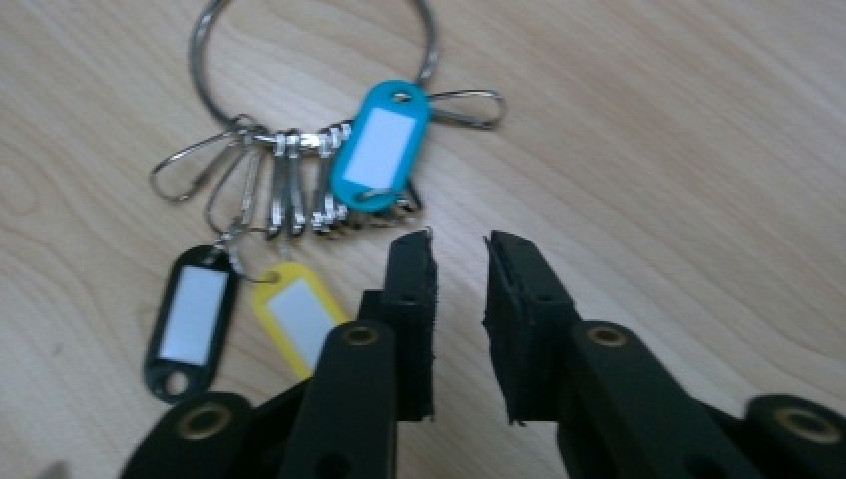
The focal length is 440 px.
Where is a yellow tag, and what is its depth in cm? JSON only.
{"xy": [298, 312], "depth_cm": 13.8}
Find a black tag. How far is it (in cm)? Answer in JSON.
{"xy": [192, 322], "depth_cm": 13.4}
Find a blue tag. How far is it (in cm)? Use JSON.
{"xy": [382, 146], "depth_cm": 14.0}
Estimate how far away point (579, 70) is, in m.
0.162
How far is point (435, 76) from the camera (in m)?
0.160
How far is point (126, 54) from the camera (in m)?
0.165
